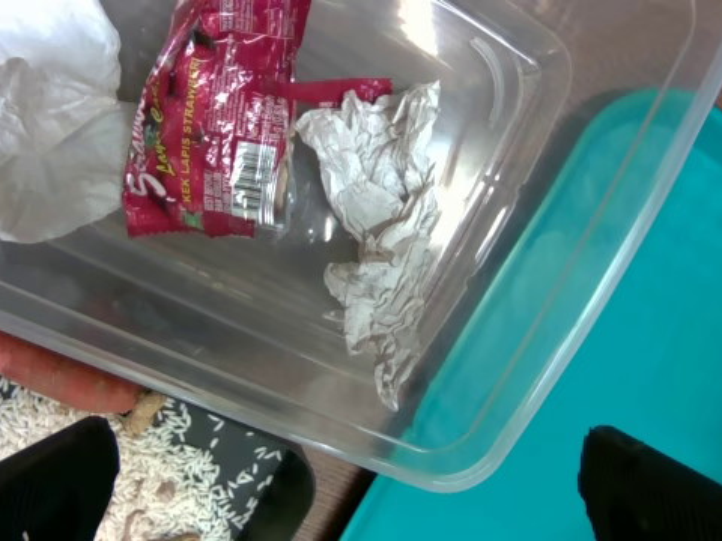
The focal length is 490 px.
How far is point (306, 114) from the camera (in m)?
0.205
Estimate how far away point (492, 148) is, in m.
0.238
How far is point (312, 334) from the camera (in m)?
0.241
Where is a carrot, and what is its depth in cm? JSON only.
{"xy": [18, 361], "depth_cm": 20.4}
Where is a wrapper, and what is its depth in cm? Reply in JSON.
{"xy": [212, 136], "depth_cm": 20.0}
